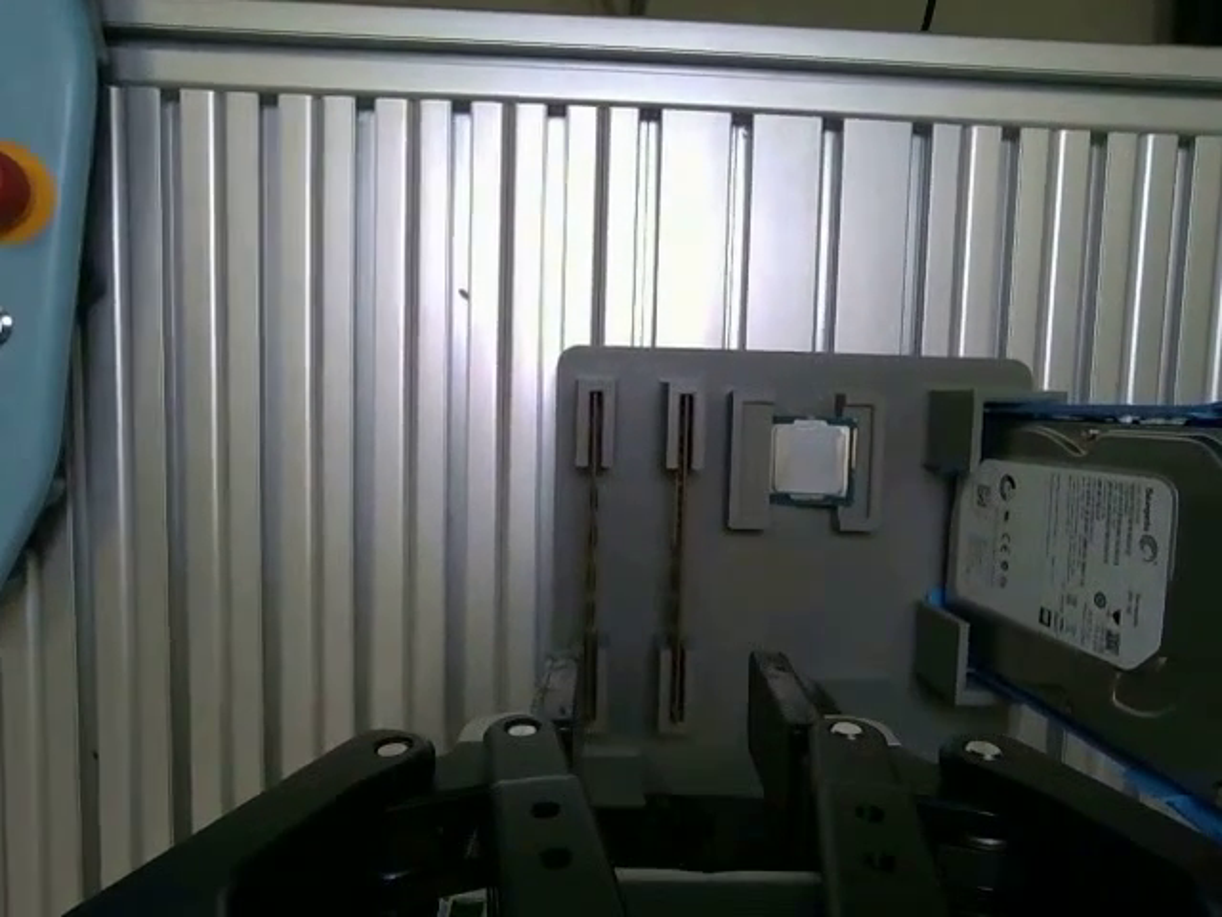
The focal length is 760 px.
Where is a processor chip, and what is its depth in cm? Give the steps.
Position in the image: (814, 461)
Opposite edges: (812, 419), (812, 499)
Size in the image = 499 − 419 = 80 px
Physical size ≈ 3.4 cm
Depth = focal length × physical size ÷ size in the image = 760 × 3.4 ÷ 80 = 32.3 cm
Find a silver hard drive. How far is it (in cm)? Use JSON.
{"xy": [1077, 566], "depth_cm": 24.5}
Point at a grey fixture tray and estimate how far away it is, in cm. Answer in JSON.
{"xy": [800, 631], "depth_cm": 32.9}
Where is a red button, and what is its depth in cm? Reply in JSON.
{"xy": [12, 193], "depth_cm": 26.7}
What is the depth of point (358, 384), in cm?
32.2
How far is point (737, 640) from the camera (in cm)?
32.8
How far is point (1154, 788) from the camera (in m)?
0.213
